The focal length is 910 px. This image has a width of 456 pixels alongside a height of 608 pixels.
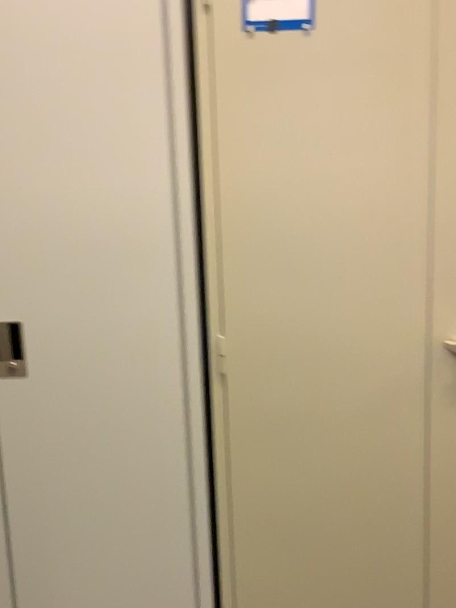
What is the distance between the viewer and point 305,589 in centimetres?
220

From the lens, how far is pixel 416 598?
7.22 ft

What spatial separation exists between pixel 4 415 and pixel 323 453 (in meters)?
0.76

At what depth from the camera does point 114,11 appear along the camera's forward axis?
194 cm

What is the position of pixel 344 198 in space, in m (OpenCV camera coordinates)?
(0.25, -0.23, 2.02)

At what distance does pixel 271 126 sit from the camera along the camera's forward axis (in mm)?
2001

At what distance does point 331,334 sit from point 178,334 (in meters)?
0.35

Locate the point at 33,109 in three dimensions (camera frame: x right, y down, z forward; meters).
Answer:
(-0.42, -0.42, 1.98)

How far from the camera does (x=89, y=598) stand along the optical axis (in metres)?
2.19

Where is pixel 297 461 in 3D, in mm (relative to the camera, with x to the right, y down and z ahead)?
(164, 373, 2133)

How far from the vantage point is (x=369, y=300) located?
2.06 m

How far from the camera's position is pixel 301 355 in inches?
81.9

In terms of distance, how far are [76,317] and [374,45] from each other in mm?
873

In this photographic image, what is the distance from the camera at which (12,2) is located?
6.39 ft

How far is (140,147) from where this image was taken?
78.3 inches
